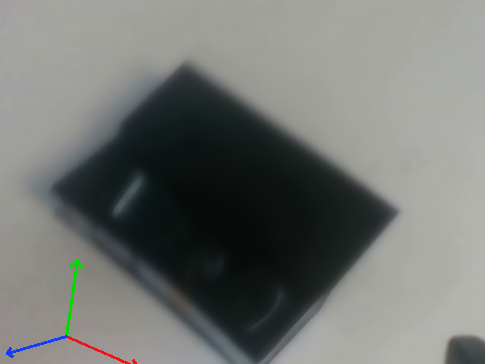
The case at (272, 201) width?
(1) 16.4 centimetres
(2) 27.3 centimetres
(1)
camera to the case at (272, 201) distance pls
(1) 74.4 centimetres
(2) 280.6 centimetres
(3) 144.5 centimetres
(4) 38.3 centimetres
(4)
